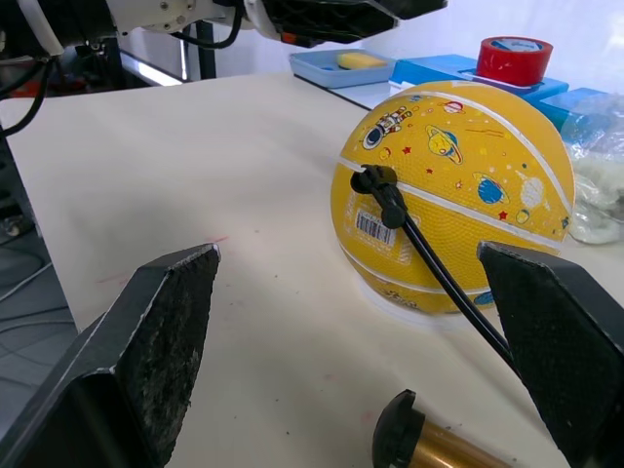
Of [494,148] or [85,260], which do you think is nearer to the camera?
[494,148]

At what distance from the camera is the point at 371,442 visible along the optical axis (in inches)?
8.75

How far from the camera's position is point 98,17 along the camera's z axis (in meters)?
0.265

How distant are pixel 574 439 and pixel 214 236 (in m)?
0.326

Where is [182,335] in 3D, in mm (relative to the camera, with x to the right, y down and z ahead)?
(-26, 21, 76)

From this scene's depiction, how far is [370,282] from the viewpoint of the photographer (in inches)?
11.05

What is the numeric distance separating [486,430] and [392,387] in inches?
2.36

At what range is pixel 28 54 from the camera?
10.23 inches

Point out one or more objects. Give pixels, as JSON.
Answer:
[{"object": "needle", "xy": [375, 185]}]

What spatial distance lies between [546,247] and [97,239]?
36.1 centimetres

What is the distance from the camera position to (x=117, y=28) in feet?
0.903

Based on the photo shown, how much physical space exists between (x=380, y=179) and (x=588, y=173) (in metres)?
0.323

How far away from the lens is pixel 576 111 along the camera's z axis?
43.5 centimetres

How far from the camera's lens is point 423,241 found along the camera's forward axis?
0.708 ft

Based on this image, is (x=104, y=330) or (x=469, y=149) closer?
(x=104, y=330)

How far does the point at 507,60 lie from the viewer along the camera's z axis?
1.797 ft

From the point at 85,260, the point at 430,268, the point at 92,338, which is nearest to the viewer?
the point at 92,338

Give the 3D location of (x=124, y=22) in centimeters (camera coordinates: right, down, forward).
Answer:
(-13.7, -14.9, 27.4)
